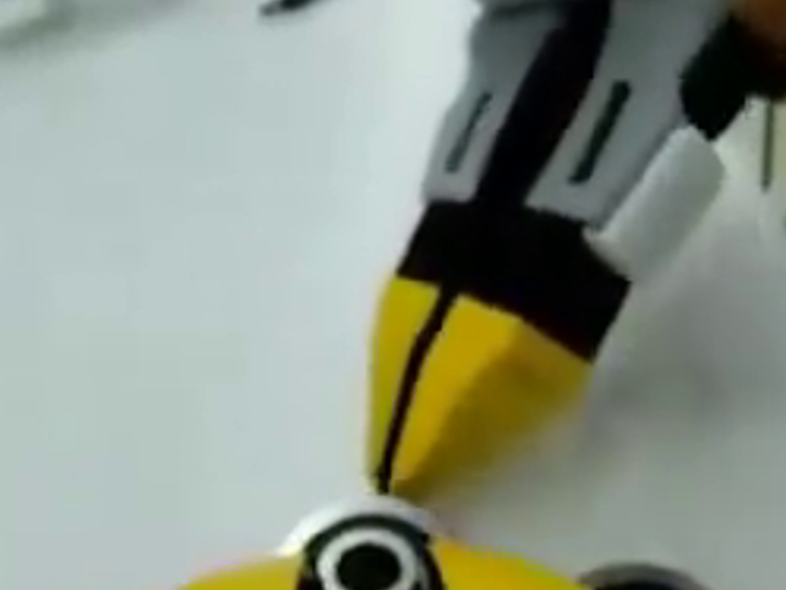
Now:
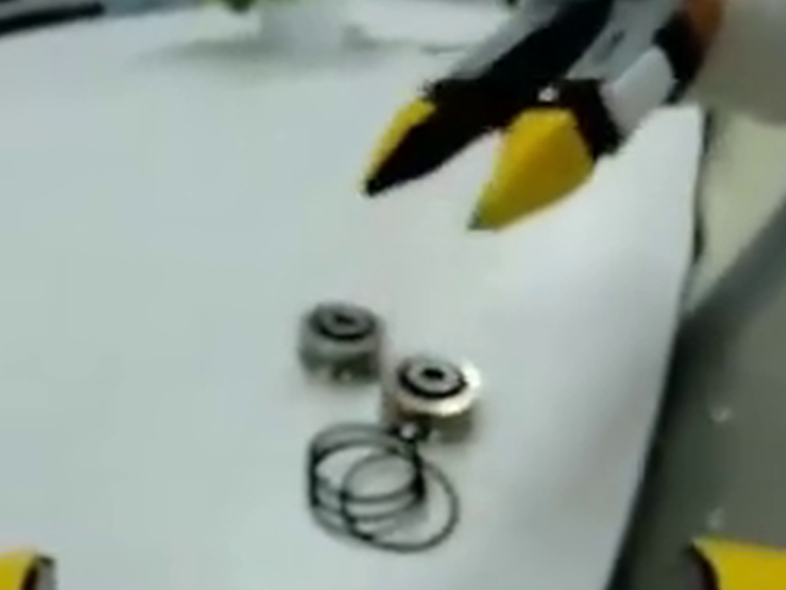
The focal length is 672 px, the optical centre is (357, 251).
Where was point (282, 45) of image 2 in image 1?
[77, 13]
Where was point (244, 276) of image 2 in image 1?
[108, 450]
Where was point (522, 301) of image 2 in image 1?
hidden
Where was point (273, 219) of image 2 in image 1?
[121, 294]
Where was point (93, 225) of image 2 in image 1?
out of view
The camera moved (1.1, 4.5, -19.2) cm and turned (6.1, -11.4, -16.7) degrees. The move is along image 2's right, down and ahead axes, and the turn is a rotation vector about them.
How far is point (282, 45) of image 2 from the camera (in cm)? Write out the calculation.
Match in image 1: (77, 13)
Lens distortion: too large to triangulate
Depth ≈ 97.6 cm
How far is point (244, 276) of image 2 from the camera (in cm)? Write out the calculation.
Match in image 1: (108, 450)
Lens distortion: too large to triangulate
Depth ≈ 37.9 cm
